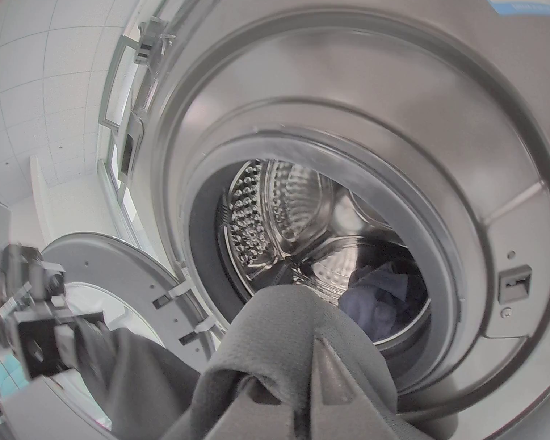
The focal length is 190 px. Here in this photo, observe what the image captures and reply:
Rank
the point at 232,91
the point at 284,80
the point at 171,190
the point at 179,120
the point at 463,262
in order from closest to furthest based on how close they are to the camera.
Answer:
the point at 463,262 → the point at 284,80 → the point at 232,91 → the point at 179,120 → the point at 171,190

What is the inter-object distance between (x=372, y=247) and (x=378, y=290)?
136mm

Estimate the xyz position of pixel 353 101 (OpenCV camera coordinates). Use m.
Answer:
(0.039, -0.062, 0.083)

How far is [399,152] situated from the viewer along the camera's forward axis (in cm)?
7.8

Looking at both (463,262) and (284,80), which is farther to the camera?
(284,80)

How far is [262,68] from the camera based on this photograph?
0.338ft

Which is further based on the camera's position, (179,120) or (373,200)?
(179,120)

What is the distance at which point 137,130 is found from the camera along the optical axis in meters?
0.218

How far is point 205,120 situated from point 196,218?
118 millimetres

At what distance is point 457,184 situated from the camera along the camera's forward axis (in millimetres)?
65

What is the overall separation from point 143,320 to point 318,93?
375 mm

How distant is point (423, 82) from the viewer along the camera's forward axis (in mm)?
58

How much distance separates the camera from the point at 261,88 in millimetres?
111

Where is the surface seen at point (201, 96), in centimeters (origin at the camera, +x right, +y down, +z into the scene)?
(-6.5, -10.6, 14.2)

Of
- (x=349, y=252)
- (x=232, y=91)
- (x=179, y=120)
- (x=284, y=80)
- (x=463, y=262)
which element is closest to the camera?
(x=463, y=262)

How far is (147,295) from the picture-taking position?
26.0 centimetres

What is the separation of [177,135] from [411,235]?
0.222 m

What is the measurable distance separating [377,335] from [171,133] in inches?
15.21

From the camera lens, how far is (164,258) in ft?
1.062

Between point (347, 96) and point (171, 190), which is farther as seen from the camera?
point (171, 190)

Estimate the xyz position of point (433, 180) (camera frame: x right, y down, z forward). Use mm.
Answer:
(77, -21, 72)

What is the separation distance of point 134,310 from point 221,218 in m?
0.217

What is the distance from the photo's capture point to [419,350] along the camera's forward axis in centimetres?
11.6
